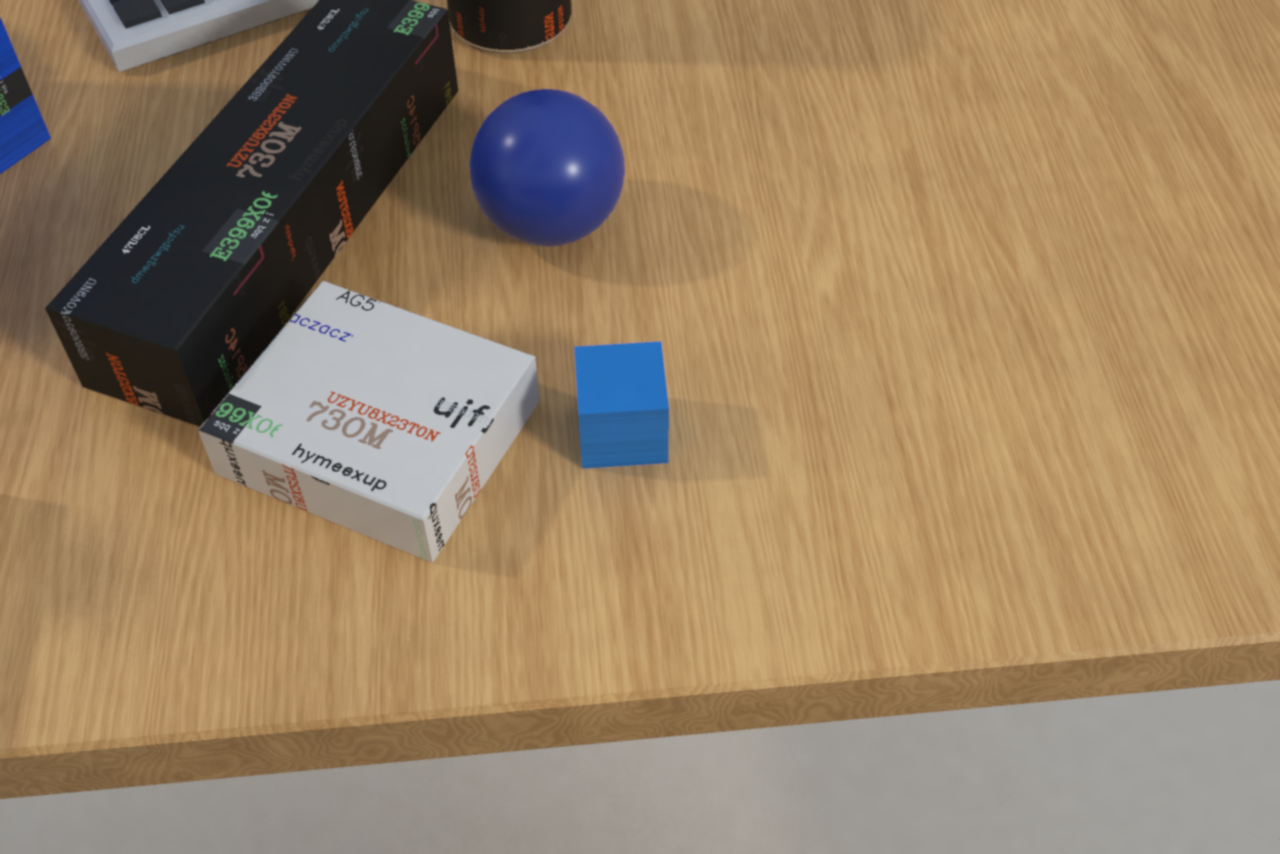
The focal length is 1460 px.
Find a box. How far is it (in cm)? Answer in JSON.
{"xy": [256, 207], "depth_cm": 50.3}
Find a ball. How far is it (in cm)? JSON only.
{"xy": [547, 167], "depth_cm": 50.6}
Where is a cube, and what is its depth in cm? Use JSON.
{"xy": [622, 404], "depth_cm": 46.4}
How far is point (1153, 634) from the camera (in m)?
0.44
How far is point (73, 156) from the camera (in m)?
0.58
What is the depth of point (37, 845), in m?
1.39
